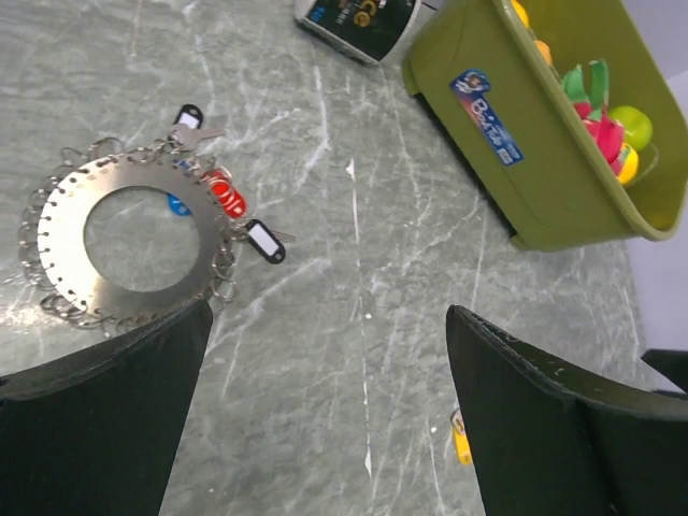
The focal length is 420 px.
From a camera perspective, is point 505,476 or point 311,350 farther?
point 311,350

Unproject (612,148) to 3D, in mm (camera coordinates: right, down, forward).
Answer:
(294, -122, 454)

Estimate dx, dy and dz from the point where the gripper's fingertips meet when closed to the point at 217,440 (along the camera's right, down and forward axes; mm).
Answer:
(-94, 126, 186)

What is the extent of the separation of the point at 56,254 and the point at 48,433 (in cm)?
28.5

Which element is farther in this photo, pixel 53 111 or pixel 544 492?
pixel 53 111

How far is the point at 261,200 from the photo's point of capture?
40.2 centimetres

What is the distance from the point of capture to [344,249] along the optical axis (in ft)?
1.439

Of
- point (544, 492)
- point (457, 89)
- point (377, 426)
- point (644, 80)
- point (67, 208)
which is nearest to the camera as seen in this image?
point (544, 492)

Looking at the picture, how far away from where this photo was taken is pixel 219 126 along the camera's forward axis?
0.395 metres

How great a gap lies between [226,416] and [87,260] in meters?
0.162

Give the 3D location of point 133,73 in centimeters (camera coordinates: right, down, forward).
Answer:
(-18.2, -16.3, 36.3)

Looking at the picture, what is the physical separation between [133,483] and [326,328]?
0.312m

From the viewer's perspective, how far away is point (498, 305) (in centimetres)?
54.6

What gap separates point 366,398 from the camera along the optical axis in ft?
1.357

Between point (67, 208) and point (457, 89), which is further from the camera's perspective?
point (457, 89)

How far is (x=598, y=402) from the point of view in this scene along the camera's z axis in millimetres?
67

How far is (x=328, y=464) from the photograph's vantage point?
379mm

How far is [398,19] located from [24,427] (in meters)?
0.473

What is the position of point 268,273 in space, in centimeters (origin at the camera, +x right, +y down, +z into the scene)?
(-6.9, 1.2, 38.9)

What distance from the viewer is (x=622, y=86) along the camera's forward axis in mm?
593

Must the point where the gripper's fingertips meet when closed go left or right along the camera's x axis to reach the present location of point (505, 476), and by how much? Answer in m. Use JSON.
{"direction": "right", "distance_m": 0.043}

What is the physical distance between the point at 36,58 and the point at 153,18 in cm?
10.8

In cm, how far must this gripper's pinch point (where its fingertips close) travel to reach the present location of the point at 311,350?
25.5

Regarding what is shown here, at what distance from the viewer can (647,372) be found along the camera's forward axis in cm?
71.1

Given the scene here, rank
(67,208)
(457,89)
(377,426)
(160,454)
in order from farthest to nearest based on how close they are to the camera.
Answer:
1. (457,89)
2. (377,426)
3. (67,208)
4. (160,454)

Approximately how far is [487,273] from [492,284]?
1.6 cm

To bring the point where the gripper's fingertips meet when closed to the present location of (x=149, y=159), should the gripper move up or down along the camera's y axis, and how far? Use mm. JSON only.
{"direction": "up", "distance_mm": 102}
